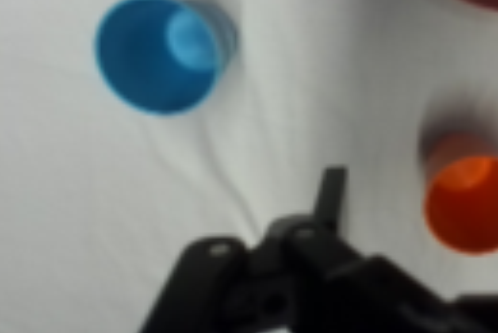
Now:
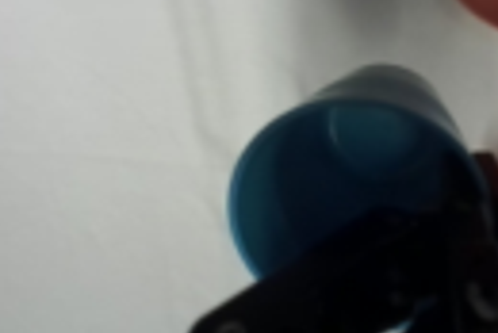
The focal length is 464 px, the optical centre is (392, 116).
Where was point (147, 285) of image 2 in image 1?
[67, 209]
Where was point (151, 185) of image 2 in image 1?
[85, 106]
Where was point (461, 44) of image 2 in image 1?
[415, 11]
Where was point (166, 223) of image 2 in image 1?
[95, 148]
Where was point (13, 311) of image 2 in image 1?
out of view
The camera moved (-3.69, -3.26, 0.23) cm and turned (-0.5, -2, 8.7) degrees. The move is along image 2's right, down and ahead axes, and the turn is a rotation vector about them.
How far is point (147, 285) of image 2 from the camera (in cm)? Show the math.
In image 1: (67, 209)
Lens distortion: small
Corrected for the turn = (67, 209) rotated by (0.5, 2, -8.7) degrees = (108, 248)
Parallax in x = 108 - 147 = -39 px
Pixels from centre = 108 - 392 = -284 px
Depth = (focal length * move right - pixels from centre * move ahead) / parallax = (464 * (-3.69) - (-284) * 0.23) / (-39) = (-1712.16 - (-65.32)) / (-39) = -1646.84 / (-39) = 42.2 cm
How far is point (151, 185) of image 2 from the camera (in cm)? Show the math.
In image 1: (85, 106)
Lens distortion: small
Corrected for the turn = (85, 106) rotated by (0.5, 2, -8.7) degrees = (109, 147)
Parallax in x = 109 - 151 = -42 px
Pixels from centre = 109 - 392 = -283 px
Depth = (focal length * move right - pixels from centre * move ahead) / parallax = (464 * (-3.69) - (-283) * 0.23) / (-42) = (-1712.16 - (-65.09)) / (-42) = -1647.07 / (-42) = 39.2 cm
